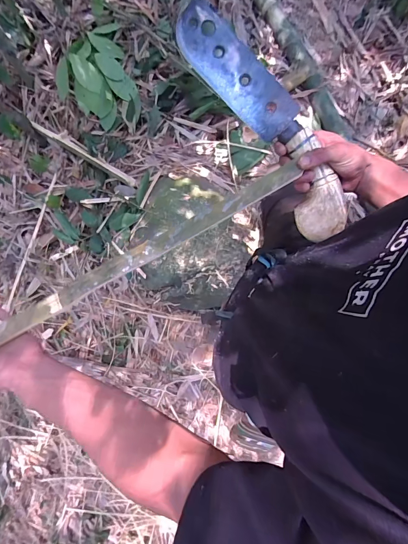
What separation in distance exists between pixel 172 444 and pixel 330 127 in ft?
4.519

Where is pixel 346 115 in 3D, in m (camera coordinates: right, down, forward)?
(0.604, -0.664, 1.348)

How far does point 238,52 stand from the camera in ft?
1.412

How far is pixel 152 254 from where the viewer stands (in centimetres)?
42.5

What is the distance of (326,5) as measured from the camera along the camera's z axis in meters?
1.389

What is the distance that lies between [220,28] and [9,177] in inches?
55.02

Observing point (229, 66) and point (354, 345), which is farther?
point (229, 66)

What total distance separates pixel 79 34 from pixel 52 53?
144 millimetres

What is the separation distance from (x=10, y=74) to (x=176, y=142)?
77.0 centimetres

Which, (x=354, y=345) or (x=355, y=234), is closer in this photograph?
(x=354, y=345)

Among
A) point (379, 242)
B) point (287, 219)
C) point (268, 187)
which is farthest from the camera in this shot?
point (287, 219)

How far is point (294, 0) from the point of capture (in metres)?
1.404

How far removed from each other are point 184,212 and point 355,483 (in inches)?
41.47

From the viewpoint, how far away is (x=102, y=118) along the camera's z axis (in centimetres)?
137.2

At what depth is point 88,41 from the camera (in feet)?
4.466

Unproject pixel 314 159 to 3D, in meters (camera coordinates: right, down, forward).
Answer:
(0.146, -0.150, 0.425)

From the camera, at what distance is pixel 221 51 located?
17.05 inches

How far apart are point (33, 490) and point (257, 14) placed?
234.0 centimetres

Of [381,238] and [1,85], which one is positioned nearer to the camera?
[381,238]

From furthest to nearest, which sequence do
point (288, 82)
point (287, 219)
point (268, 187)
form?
point (288, 82), point (287, 219), point (268, 187)

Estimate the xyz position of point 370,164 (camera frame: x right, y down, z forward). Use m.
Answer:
(0.231, -0.150, 0.446)

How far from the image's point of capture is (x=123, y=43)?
54.72 inches

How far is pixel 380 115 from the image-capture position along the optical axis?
132.7 centimetres
